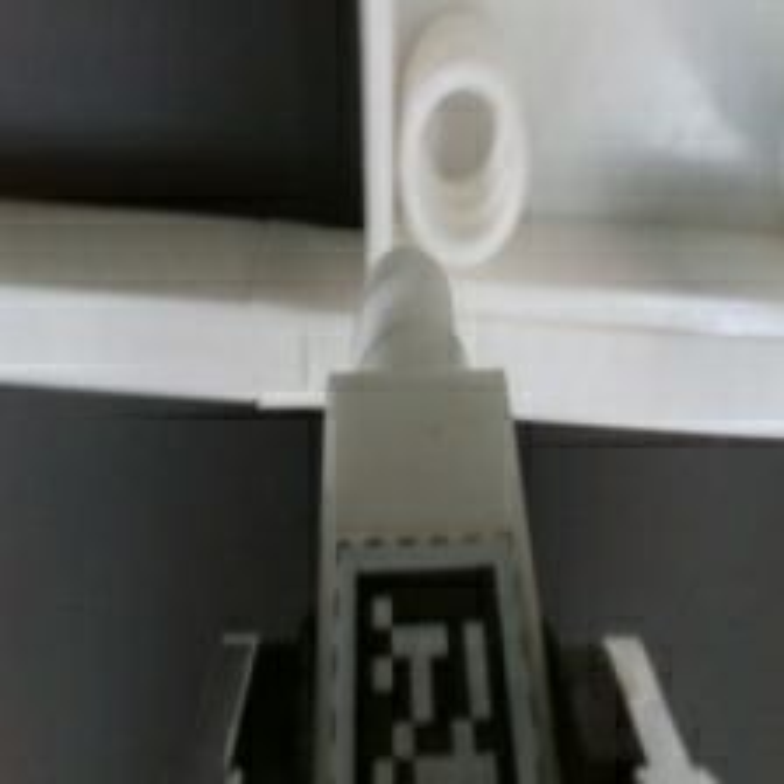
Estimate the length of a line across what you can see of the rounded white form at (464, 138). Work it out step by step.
Real size ~ 3.3 cm
Endpoints: (400, 138), (526, 138)
Size in pixels = 526 - 400 = 126 px
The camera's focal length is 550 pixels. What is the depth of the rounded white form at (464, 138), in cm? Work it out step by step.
Depth = focal length * real size / size in pixels = 550 * 3.3 / 126 = 14.4 cm
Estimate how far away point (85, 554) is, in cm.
24.1
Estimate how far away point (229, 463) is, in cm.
22.2
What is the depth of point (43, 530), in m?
0.236
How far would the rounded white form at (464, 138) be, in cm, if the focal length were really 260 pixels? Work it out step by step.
Depth = focal length * real size / size in pixels = 260 * 3.3 / 126 = 6.8 cm
